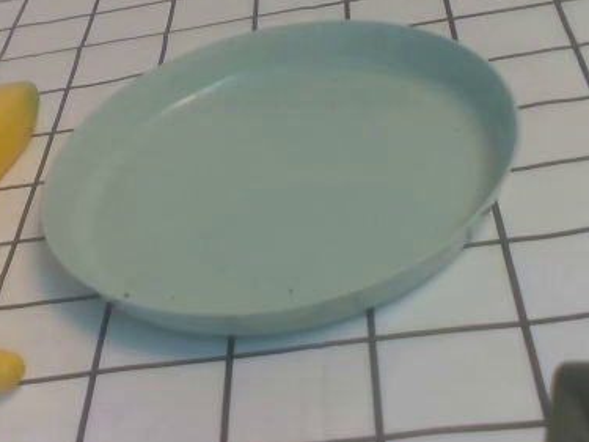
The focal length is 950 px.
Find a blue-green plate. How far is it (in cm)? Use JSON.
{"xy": [288, 175], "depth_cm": 40.7}
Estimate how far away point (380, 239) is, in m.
0.36
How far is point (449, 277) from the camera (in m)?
0.34
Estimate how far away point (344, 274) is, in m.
0.35
